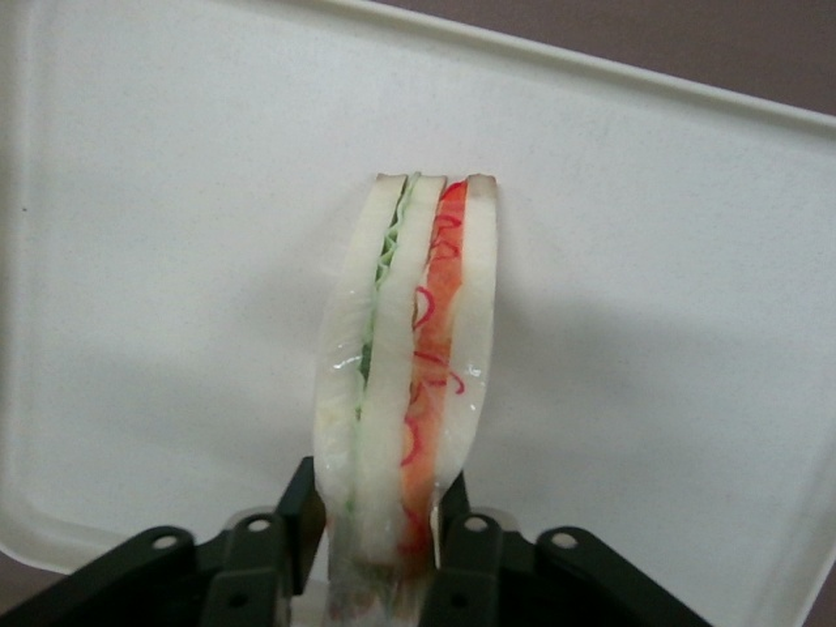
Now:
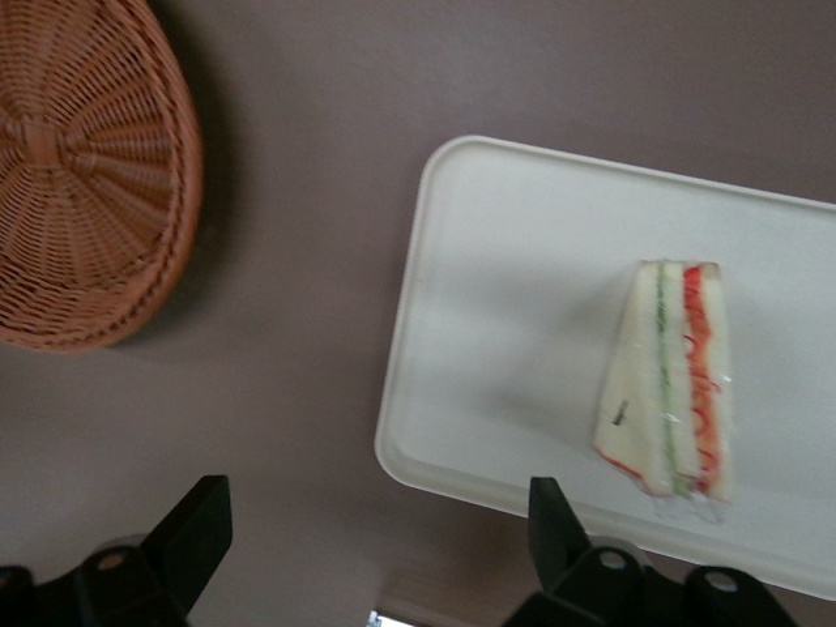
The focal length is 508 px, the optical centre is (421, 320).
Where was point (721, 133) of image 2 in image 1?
out of view
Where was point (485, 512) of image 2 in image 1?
hidden
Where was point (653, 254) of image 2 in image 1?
[398, 163]
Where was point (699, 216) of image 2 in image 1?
[465, 99]
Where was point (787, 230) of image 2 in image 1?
[600, 127]
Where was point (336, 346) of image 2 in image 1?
out of view
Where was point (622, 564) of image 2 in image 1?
on the gripper
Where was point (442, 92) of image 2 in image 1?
out of view
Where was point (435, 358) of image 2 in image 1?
[68, 346]
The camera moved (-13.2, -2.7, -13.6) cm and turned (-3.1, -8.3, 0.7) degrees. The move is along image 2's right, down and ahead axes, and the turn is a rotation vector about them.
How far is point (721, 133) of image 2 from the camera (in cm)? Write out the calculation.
Same point in image 1: out of view, so can't triangulate
Estimated depth ≈ 30.1 cm
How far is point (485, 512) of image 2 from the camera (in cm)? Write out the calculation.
Same point in image 1: hidden, so can't triangulate
Estimated depth ≈ 41.1 cm
